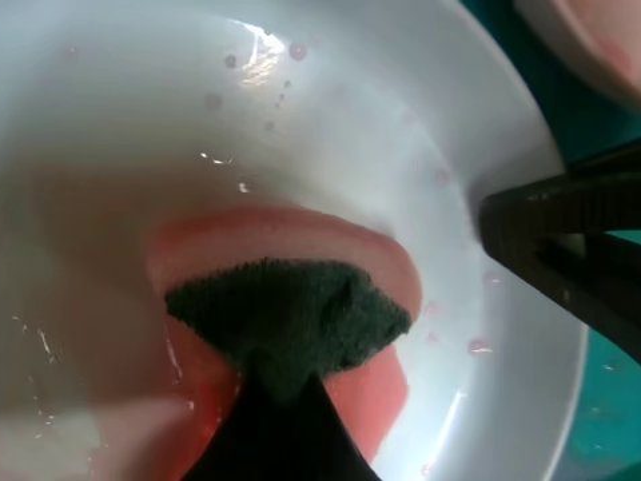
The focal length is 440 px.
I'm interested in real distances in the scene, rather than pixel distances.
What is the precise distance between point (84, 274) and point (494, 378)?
3.96 inches

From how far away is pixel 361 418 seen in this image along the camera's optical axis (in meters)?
0.108

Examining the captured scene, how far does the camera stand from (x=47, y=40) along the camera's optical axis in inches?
2.78

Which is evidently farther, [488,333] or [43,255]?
[488,333]

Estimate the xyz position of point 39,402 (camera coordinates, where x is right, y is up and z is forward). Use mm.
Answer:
(-60, -35, 86)

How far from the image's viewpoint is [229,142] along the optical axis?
0.282ft

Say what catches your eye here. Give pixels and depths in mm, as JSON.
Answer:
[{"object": "plate", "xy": [54, 161], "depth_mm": 77}, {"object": "pink sponge", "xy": [293, 314], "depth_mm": 88}]

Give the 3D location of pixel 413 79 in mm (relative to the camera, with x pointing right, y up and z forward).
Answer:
(19, 33, 91)

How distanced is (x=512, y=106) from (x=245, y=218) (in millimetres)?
59

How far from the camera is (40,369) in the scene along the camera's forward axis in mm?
85

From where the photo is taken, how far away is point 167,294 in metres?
0.087

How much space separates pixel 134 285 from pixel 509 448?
0.104m

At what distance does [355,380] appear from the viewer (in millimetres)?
104

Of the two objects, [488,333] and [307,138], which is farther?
[488,333]

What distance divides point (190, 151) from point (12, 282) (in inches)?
1.70

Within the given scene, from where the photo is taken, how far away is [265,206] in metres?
0.090

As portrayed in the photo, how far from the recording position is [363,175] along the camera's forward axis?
3.73 inches

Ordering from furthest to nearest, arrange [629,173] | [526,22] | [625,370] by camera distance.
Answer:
[625,370] → [526,22] → [629,173]
